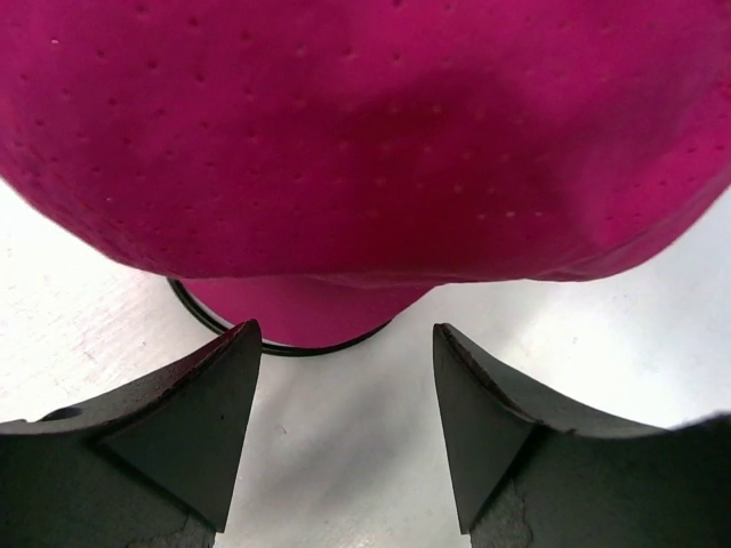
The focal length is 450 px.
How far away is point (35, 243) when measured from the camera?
8.57 inches

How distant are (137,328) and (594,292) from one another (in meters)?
0.249

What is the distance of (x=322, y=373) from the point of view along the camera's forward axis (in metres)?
0.219

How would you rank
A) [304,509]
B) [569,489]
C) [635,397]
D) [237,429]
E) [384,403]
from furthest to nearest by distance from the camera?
[635,397], [384,403], [304,509], [237,429], [569,489]

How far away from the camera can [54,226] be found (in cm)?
22.2

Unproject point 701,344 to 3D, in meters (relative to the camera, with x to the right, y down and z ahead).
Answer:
(0.201, 0.039, 0.264)

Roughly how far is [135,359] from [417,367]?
0.443 feet

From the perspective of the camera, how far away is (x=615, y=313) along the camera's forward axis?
261 mm

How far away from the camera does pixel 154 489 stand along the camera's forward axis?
0.245ft

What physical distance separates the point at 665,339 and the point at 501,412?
0.239 metres

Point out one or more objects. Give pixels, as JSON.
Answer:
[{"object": "black wire stand", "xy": [287, 348]}, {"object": "magenta cap", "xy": [366, 137]}]

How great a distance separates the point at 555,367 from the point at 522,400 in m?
0.177

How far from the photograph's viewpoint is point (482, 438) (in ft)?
0.292

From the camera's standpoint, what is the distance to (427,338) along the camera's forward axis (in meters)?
0.235

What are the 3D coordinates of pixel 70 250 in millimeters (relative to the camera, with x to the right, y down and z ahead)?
(-144, -14, 219)

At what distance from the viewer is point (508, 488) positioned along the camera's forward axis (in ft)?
0.241

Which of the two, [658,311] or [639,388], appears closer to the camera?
[639,388]

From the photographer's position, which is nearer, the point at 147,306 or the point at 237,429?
the point at 237,429
